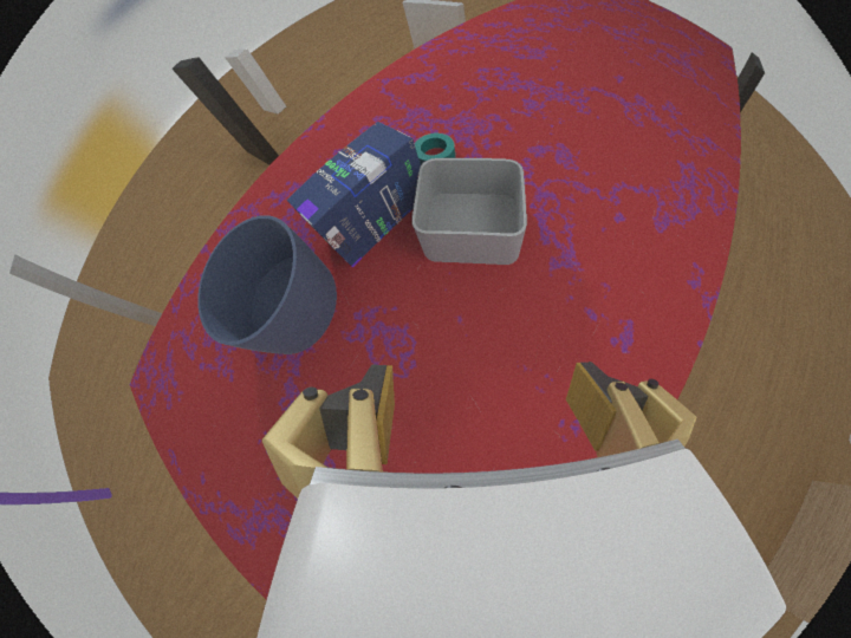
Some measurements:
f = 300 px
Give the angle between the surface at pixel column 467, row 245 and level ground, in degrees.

90 deg

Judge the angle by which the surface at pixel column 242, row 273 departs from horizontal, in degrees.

87 deg

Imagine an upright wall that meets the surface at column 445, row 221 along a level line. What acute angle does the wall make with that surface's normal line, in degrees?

0 deg

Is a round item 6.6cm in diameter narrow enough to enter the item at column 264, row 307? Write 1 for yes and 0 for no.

1

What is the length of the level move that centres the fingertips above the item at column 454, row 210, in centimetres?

16.9cm

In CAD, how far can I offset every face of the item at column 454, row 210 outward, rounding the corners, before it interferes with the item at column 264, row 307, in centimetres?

9.8cm

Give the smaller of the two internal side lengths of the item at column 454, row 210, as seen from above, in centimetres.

8.3cm

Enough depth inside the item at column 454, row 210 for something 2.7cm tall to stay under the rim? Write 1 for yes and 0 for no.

1

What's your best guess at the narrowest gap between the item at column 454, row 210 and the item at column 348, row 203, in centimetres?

0.5cm

